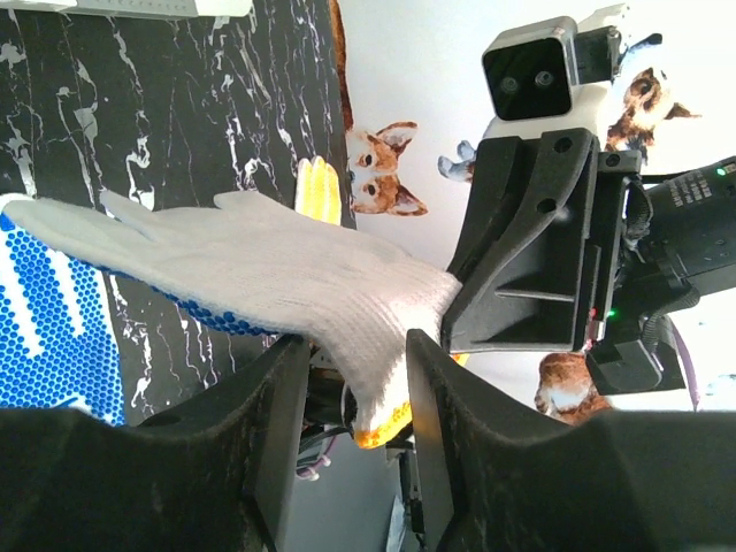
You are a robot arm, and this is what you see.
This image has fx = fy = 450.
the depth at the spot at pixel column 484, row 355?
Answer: It's 77.6 cm away.
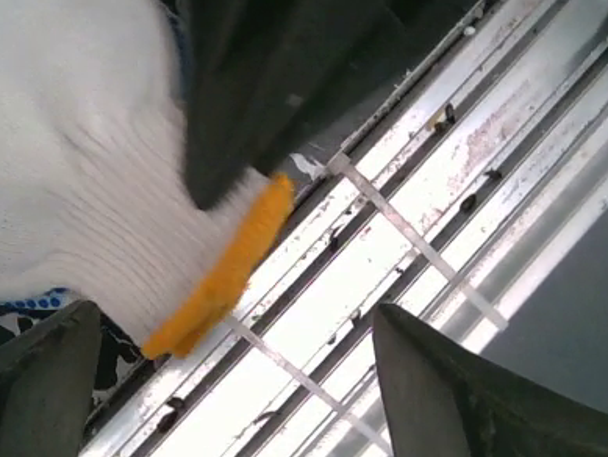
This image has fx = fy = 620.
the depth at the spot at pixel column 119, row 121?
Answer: It's 19.6 cm away.
